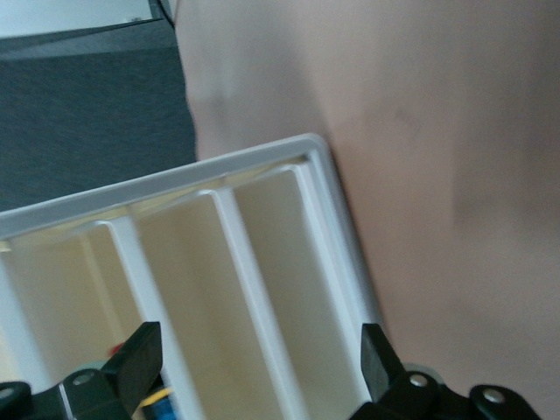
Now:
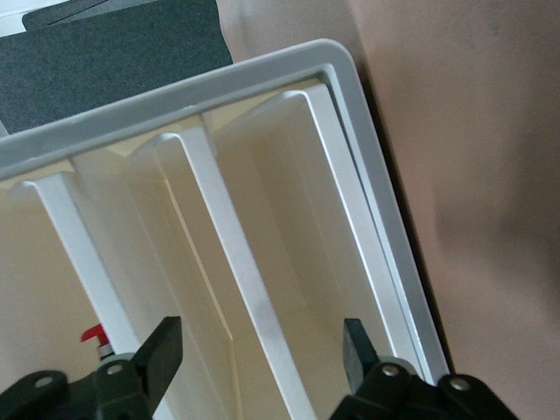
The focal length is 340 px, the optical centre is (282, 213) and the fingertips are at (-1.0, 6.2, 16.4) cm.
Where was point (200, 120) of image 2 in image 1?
[221, 182]
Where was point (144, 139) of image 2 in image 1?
[183, 193]
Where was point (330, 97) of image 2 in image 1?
[312, 172]
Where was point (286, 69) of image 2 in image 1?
[284, 151]
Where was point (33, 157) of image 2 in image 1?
[116, 204]
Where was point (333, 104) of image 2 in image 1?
[314, 177]
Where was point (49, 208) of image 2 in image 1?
[119, 241]
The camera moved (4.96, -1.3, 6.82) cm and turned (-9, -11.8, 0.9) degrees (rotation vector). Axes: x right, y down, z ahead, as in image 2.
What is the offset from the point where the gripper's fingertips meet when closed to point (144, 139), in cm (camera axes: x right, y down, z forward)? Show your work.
In image 1: (183, 193)
Lens distortion: small
Corrected for the turn = (183, 193) rotated by (9, 11.8, -0.9) degrees = (254, 141)
Shift in x = 254 - 144 = 110 px
Pixels from centre = 254 - 282 = -28 px
Depth = (focal length * move right - pixels from centre * move ahead) / shift = (340 * 4.96 - (-28) * 6.82) / 110 = (1686.4 - (-190.96)) / 110 = 1877.36 / 110 = 17.1 cm
Right of the camera = (x - centre x) * depth / focal length = (144 - 282) * 17.1 / 340 = -6.9 cm
Down from the camera = (y - centre y) * depth / focal length = (139 - 213) * 17.1 / 340 = -3.7 cm
Offset = (right, down, depth) - fingertips = (-6.9, -3.7, 17.1) - (-1.0, 6.2, 16.4) = (-5.9, -9.9, 0.7) cm
Between the fingers? no
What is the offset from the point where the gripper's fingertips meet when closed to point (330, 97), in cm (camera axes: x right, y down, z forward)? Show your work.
In image 1: (312, 172)
Lens distortion: small
Corrected for the turn = (312, 172) rotated by (9, 11.8, -0.9) degrees = (386, 112)
Shift in x = 386 - 330 = 56 px
Pixels from centre = 386 - 282 = 104 px
Depth = (focal length * move right - pixels from centre * move ahead) / shift = (340 * 4.96 - 104 * 6.82) / 56 = (1686.4 - 709.28) / 56 = 977.12 / 56 = 17.4 cm
Right of the camera = (x - centre x) * depth / focal length = (330 - 282) * 17.4 / 340 = 2.5 cm
Down from the camera = (y - centre y) * depth / focal length = (97 - 213) * 17.4 / 340 = -5.9 cm
Offset = (right, down, depth) - fingertips = (2.5, -5.9, 17.4) - (-1.0, 6.2, 16.4) = (3.5, -12.1, 1.0) cm
Between the fingers? no
